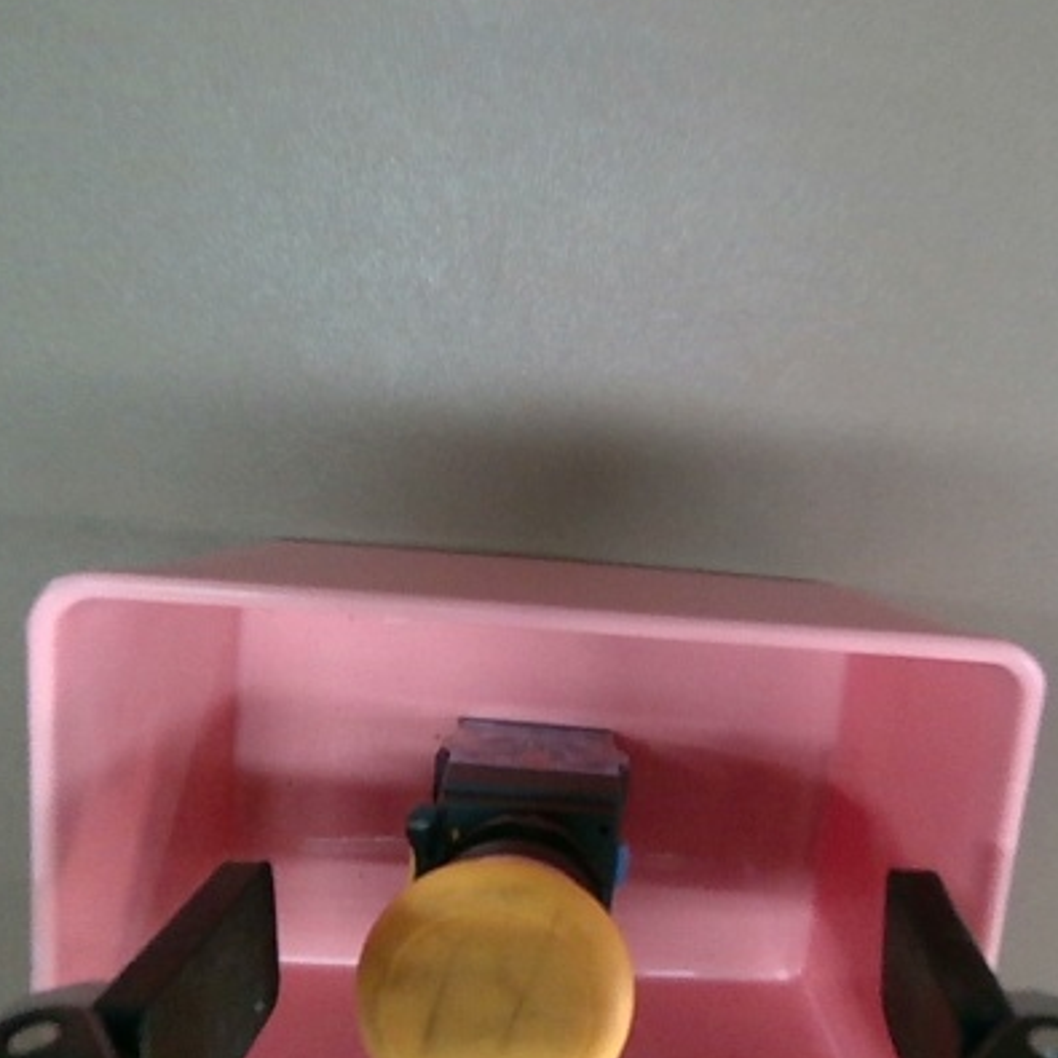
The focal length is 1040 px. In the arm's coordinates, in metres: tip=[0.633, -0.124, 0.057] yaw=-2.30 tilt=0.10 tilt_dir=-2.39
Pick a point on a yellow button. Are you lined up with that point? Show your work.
Yellow button: pixel (496, 992)
Going straight down, the gripper lands at: (589, 895)
Error right in the picture ≈ -0.014 m
Error up in the picture ≈ -0.002 m
Picture right, in the arm's axes = (cos(yaw), sin(yaw)) = (cos(-2.30), sin(-2.30)) = (-0.666, -0.746)
Picture up, in the arm's axes = (-sin(yaw), cos(yaw)) = (0.746, -0.666)
Move = error right × picture right + error up × picture up = -0.014 × (-0.666, -0.746) + (-0.002) × (0.746, -0.666) = (0.008, 0.012) m
Goal = tip + move = (0.633, -0.124) + (0.008, 0.012) = (0.641, -0.112) m
Length of the move = √(0.008² + 0.012²) = 0.014 m
Lined up (within 0.02 m)? 0.014 < 0.02, so yes
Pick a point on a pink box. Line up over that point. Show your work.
Pink box: pixel (145, 678)
Going straight down, the gripper lands at: (589, 895)
Error right in the picture ≈ -0.070 m
Error up in the picture ≈ 0.034 m
Picture right, in the arm's axes = (cos(yaw), sin(yaw)) = (cos(-2.30), sin(-2.30)) = (-0.666, -0.746)
Picture up, in the arm's axes = (-sin(yaw), cos(yaw)) = (0.746, -0.666)
Move = error right × picture right + error up × picture up = -0.070 × (-0.666, -0.746) + 0.034 × (0.746, -0.666) = (0.072, 0.030) m
Goal = tip + move = (0.633, -0.124) + (0.072, 0.030) = (0.705, -0.094) m
Length of the move = √(0.072² + 0.030²) = 0.078 m
Already lined up (within 0.02 m)? 0.078 ≥ 0.02, so no
